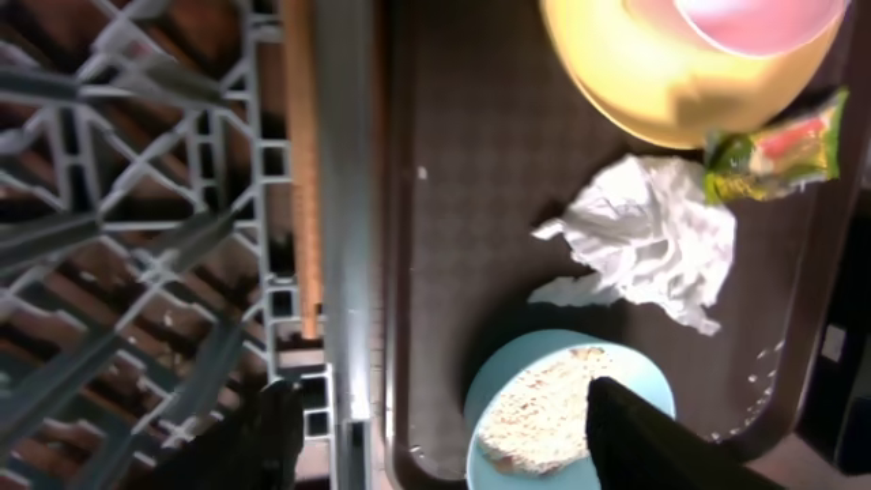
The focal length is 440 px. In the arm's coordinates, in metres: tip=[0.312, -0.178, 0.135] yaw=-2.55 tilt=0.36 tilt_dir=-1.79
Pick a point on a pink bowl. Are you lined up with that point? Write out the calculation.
Pink bowl: at (751, 27)
Where the gripper would land: (366, 255)
Offset right in the picture ≈ 0.188 m
Offset up in the picture ≈ 0.115 m
Picture right, in the arm's axes = (cos(yaw), sin(yaw)) = (cos(-2.55), sin(-2.55)) = (-0.830, -0.558)
Picture up, in the arm's axes = (-sin(yaw), cos(yaw)) = (0.558, -0.830)
Move = offset right × picture right + offset up × picture up = 0.188 × (-0.830, -0.558) + 0.115 × (0.558, -0.830) = (-0.092, -0.200) m
Target = tip + move = (0.312, -0.178) + (-0.092, -0.200) = (0.220, -0.378) m
Distance to move = √((-0.092)² + (-0.200)²) = 0.220 m
Lined up (within 0.02 m)? 0.220 ≥ 0.02, so no
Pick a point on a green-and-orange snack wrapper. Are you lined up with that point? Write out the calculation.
Green-and-orange snack wrapper: at (764, 164)
Where the gripper would land: (366, 255)
Offset right in the picture ≈ 0.236 m
Offset up in the picture ≈ 0.048 m
Picture right, in the arm's axes = (cos(yaw), sin(yaw)) = (cos(-2.55), sin(-2.55)) = (-0.830, -0.558)
Picture up, in the arm's axes = (-sin(yaw), cos(yaw)) = (0.558, -0.830)
Move = offset right × picture right + offset up × picture up = 0.236 × (-0.830, -0.558) + 0.048 × (0.558, -0.830) = (-0.169, -0.172) m
Target = tip + move = (0.312, -0.178) + (-0.169, -0.172) = (0.143, -0.350) m
Distance to move = √((-0.169)² + (-0.172)²) = 0.241 m
Lined up (within 0.02 m)? 0.241 ≥ 0.02, so no
